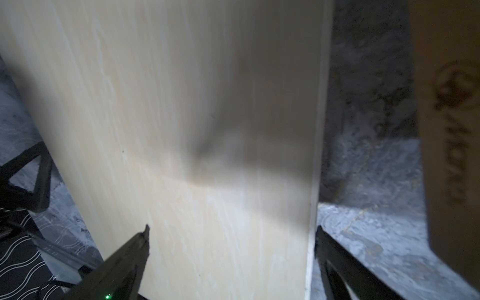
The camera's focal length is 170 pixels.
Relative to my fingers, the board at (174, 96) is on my left.
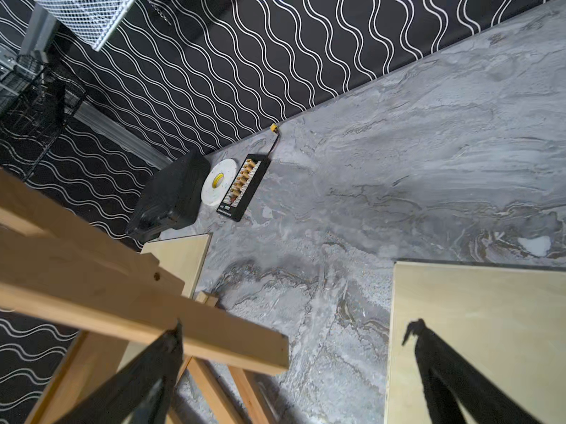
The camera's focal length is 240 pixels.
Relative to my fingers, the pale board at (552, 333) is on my right.
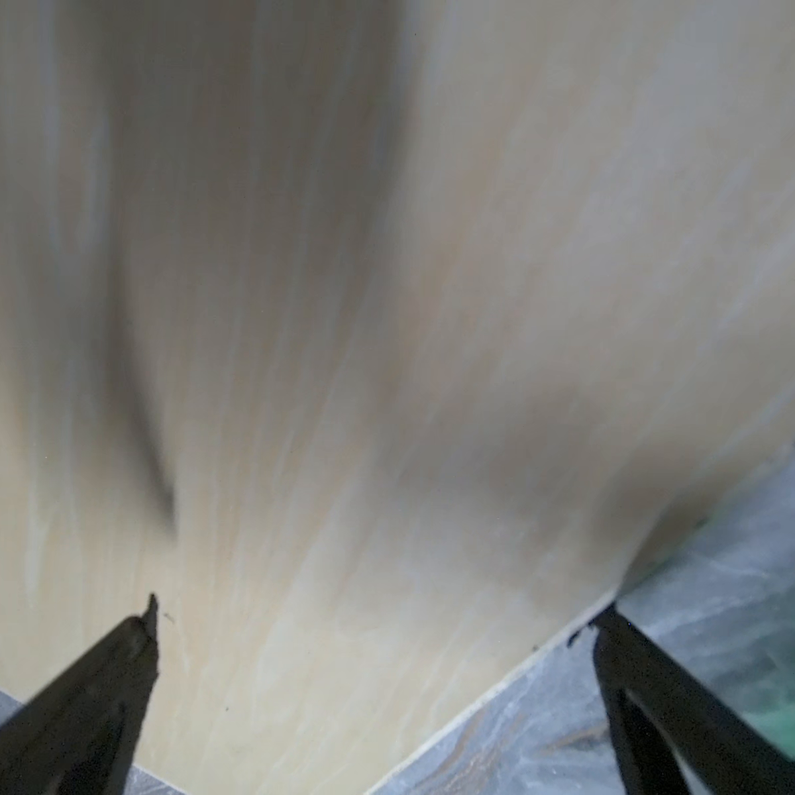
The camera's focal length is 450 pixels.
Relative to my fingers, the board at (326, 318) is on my left.
